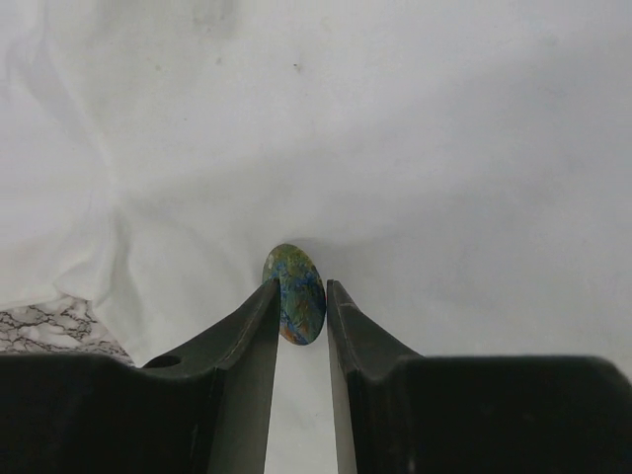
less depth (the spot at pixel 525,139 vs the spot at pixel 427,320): spot at pixel 525,139
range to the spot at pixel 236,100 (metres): 0.161
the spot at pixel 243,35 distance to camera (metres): 0.153
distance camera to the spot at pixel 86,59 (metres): 0.157
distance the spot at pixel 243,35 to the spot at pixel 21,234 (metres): 0.158
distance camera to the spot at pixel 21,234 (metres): 0.203
